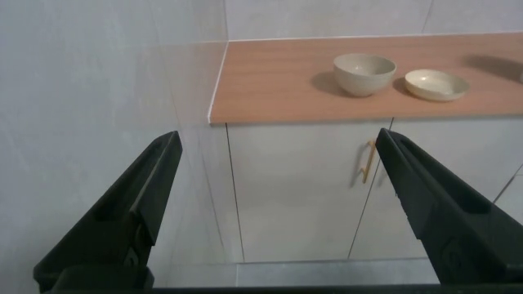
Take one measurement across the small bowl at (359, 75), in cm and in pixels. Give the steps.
Real size ~ 12.5 cm
Edge pixels: (334, 75), (392, 75)
Apparent size = 392 - 334 = 58 px
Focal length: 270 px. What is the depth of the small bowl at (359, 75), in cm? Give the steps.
Depth = focal length * real size / apparent size = 270 * 12.5 / 58 = 58.2 cm
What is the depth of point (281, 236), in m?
0.90
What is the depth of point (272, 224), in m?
0.85
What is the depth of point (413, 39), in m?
1.02
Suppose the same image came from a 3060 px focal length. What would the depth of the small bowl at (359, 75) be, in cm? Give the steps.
Depth = focal length * real size / apparent size = 3060 * 12.5 / 58 = 659.5 cm
